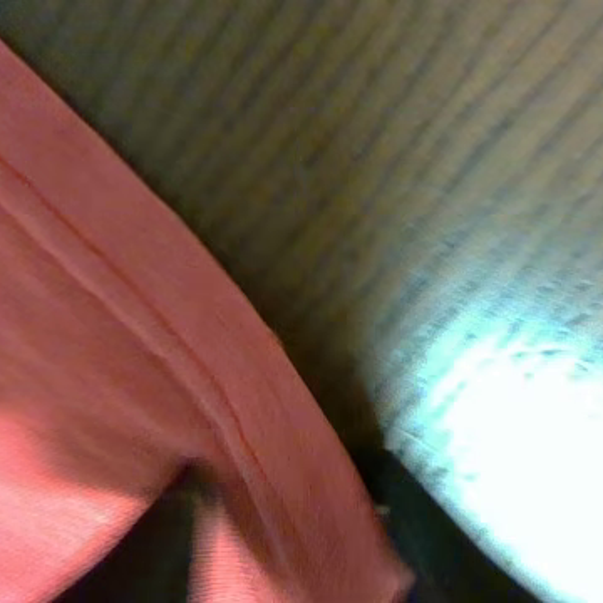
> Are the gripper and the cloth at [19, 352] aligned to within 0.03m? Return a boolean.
false
